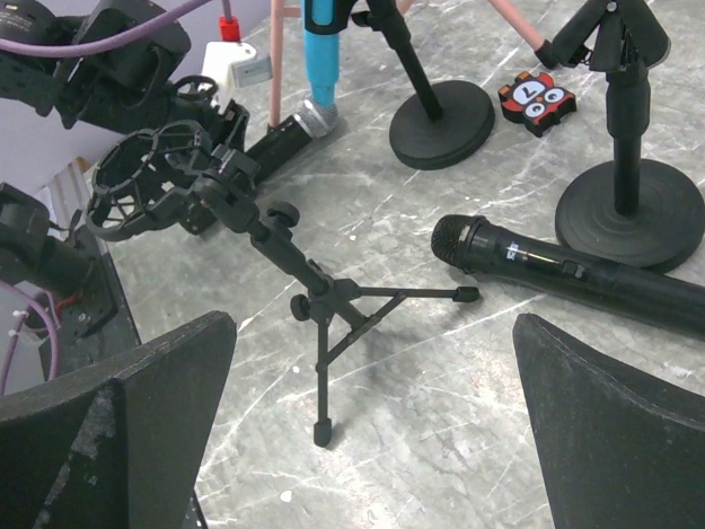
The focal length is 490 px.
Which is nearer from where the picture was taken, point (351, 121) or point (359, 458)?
point (359, 458)

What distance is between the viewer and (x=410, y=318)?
42.8 centimetres

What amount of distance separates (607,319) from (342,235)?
266 mm

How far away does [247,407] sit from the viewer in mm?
459

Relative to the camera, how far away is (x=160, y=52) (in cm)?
41.0

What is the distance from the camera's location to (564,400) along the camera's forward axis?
0.10 m

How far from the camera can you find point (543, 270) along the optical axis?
0.36 metres

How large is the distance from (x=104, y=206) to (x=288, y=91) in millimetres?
419

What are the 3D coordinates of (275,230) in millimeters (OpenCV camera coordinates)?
(-48, -22, 317)

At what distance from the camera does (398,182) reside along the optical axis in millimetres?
513

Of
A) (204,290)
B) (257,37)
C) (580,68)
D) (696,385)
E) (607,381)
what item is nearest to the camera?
(607,381)

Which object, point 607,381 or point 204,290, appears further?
point 204,290

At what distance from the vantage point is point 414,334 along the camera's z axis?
0.42 metres

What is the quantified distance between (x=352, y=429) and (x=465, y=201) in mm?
232

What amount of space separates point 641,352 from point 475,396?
0.12 metres

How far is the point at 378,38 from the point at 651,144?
0.40 m

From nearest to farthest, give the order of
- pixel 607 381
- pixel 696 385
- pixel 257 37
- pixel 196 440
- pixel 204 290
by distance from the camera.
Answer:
pixel 607 381 → pixel 196 440 → pixel 696 385 → pixel 204 290 → pixel 257 37

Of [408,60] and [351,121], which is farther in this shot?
[351,121]

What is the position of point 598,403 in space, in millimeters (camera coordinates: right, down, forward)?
(45, 25, 86)

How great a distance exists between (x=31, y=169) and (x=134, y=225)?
0.68 m

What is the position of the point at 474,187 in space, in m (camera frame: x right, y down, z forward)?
(0.118, -0.074, 0.466)

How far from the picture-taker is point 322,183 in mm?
567

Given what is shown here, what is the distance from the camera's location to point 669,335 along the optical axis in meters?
0.33
